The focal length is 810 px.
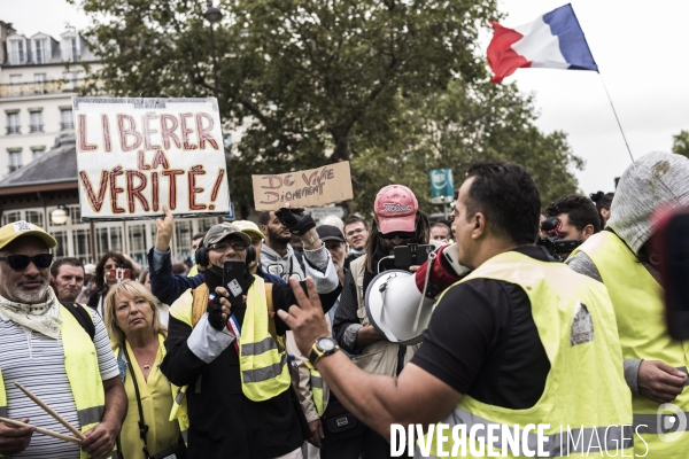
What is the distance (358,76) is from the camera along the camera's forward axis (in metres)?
21.9

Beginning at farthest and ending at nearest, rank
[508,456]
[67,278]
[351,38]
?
1. [351,38]
2. [67,278]
3. [508,456]

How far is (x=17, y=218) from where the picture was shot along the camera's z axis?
2018 inches

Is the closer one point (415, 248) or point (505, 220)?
point (505, 220)

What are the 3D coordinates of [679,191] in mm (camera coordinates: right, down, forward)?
(1193, -137, 2889)

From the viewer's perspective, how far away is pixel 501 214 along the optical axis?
2389 millimetres

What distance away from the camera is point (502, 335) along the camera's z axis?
2209 millimetres

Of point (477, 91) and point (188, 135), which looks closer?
point (188, 135)

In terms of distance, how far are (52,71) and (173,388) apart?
2810 inches

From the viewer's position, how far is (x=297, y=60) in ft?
72.3

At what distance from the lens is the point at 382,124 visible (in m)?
22.7

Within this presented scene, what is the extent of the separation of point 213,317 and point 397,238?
1.17 meters

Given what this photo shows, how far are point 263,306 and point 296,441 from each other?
2.34ft

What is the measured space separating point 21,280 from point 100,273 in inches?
152

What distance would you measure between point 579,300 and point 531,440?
0.42 m

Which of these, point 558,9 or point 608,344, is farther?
point 558,9

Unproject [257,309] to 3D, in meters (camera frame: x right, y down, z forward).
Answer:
(-0.44, 0.41, 4.15)

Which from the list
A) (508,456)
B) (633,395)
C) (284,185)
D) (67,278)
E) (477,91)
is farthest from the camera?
(477,91)

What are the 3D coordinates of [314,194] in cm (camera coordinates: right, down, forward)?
(-19, -22, 518)

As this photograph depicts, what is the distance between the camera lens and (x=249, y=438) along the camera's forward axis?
4035mm

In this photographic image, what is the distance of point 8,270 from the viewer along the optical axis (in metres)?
3.89

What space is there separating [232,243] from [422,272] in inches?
76.9

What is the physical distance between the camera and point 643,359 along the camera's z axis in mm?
2955
